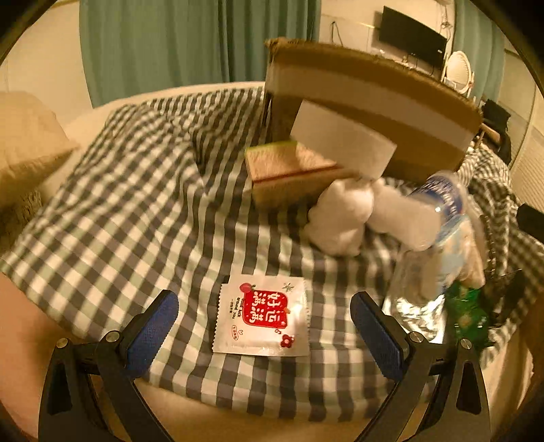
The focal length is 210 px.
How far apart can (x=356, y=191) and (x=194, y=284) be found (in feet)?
0.443

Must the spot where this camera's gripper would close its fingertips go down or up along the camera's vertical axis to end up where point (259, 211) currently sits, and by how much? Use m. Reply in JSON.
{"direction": "up", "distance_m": 0.055}

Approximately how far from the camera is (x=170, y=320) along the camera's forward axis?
9.3 centimetres

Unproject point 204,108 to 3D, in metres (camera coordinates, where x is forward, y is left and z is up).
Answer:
(0.328, 0.111, 0.233)

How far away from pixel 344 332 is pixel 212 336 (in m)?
0.092

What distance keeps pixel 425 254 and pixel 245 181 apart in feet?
0.590

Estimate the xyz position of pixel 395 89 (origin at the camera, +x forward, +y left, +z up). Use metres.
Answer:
(0.131, -0.122, 0.134)

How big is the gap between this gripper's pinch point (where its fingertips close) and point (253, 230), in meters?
0.050

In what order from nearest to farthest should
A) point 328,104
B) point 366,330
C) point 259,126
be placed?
point 366,330, point 328,104, point 259,126

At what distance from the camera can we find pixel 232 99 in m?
0.345

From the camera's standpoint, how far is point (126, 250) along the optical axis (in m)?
0.125

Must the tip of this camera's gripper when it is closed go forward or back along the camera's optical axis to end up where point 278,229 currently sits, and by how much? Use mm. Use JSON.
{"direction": "forward", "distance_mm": 44}

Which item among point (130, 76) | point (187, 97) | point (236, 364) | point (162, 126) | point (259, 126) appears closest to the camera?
point (236, 364)

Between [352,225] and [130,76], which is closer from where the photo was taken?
[352,225]

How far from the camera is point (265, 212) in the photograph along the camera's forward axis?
18.9cm

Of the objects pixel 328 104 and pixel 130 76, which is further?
pixel 130 76

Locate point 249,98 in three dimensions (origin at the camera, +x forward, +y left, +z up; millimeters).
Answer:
(354, 29, 269)

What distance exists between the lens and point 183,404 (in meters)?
0.088

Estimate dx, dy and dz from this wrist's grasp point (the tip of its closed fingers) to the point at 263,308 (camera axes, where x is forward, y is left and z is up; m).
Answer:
(0.008, 0.000, -0.017)

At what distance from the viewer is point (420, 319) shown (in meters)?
0.123

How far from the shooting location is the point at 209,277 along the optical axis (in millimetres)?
155

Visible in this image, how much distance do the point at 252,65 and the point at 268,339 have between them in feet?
7.185

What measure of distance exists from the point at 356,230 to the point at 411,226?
41mm

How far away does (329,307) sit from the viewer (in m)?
0.142

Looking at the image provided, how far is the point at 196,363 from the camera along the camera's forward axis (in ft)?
0.348

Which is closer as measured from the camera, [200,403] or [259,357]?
[200,403]

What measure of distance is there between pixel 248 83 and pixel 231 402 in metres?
0.617
